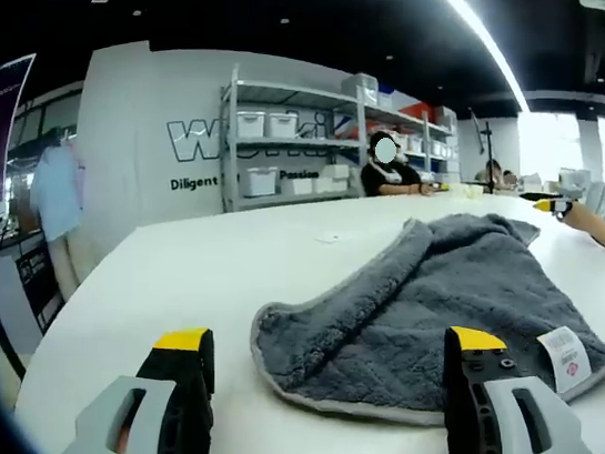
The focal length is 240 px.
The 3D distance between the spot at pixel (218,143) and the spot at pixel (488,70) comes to 163.1 in.
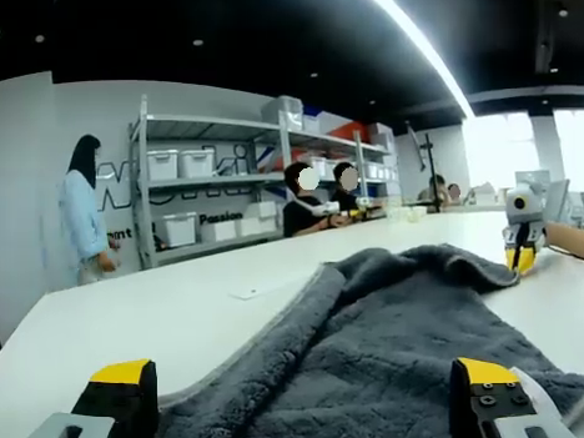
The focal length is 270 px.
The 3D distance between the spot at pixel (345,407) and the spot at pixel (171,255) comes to 81.4 in.
